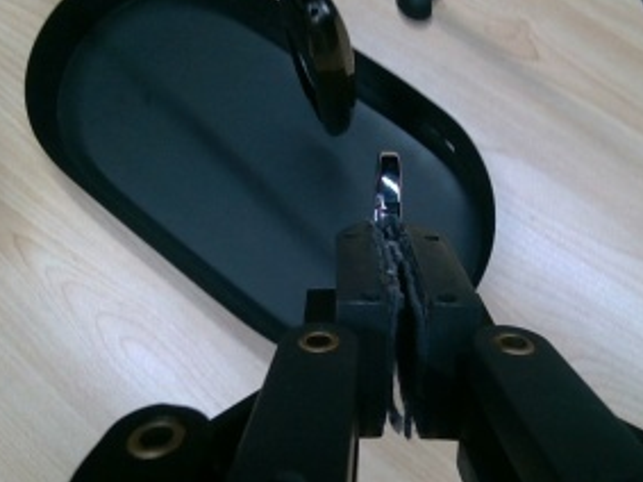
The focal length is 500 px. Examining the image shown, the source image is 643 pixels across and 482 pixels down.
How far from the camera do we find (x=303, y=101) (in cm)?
30.2

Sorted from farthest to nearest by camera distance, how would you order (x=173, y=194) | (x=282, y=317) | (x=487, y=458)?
(x=173, y=194) → (x=282, y=317) → (x=487, y=458)

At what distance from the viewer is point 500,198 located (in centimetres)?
28.0

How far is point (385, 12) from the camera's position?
313mm

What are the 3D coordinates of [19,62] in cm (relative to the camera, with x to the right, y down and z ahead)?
(-19.9, -11.8, 33.6)

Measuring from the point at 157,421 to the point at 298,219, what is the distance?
230mm

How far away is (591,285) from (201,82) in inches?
10.24

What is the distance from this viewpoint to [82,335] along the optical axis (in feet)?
0.959

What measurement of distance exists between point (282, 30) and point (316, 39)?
0.115 m

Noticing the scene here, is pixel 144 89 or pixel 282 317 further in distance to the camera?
pixel 144 89

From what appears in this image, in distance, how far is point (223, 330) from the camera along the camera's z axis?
28.3 centimetres

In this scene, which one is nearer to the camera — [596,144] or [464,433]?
[464,433]

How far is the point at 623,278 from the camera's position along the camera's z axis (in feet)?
0.862

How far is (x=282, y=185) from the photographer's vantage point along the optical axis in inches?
11.54

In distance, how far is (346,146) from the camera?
0.294 m

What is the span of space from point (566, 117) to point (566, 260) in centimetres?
8.6

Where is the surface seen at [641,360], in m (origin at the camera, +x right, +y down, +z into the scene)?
(0.171, 0.064, 0.253)

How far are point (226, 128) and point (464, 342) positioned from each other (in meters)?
0.255

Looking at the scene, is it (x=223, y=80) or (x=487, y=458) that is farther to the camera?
(x=223, y=80)

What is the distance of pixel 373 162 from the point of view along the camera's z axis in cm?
29.0

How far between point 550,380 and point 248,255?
9.28 inches

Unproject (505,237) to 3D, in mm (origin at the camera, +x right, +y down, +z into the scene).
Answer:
(105, -2, 275)

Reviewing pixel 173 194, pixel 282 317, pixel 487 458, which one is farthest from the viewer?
pixel 173 194
